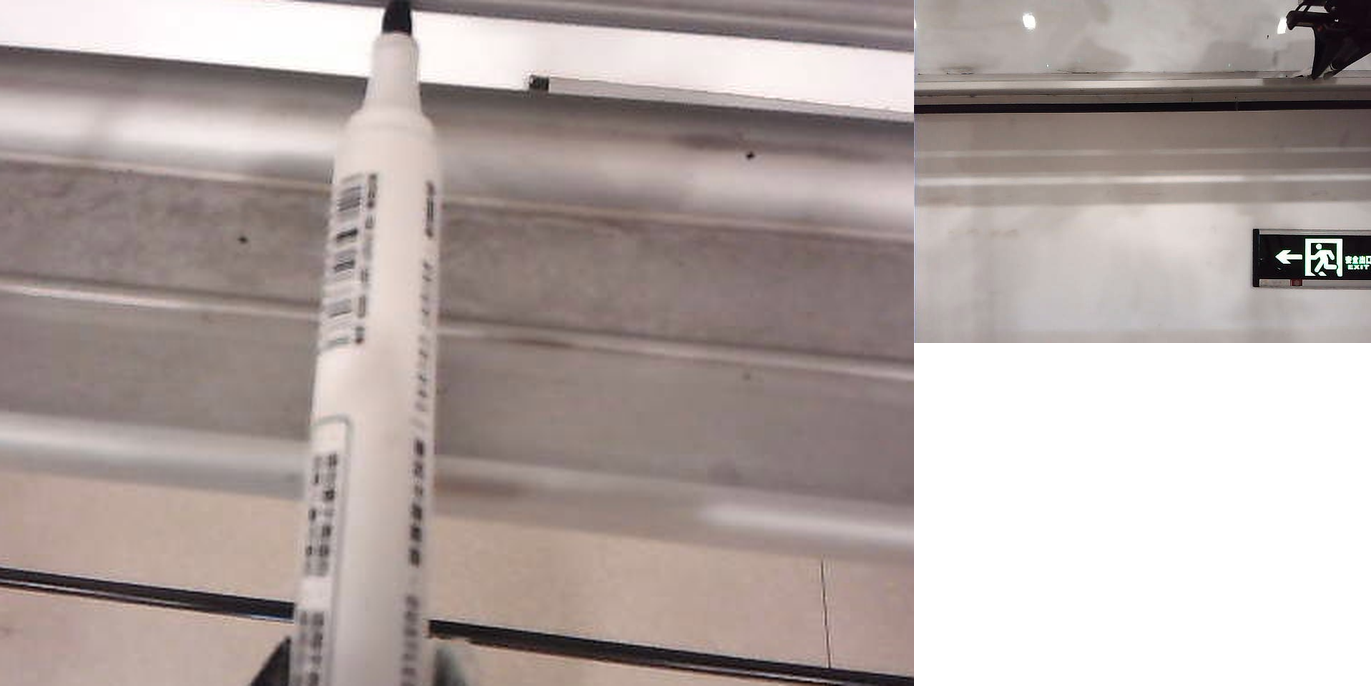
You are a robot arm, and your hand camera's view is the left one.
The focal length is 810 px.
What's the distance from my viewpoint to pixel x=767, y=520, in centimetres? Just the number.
11.0
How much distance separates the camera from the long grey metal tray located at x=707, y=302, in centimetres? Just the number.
12.7
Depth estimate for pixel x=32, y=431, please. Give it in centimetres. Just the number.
11.3
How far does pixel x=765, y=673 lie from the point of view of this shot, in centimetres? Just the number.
82.9
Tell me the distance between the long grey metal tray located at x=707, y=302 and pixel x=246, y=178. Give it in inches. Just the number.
3.1
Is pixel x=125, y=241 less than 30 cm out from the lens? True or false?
true
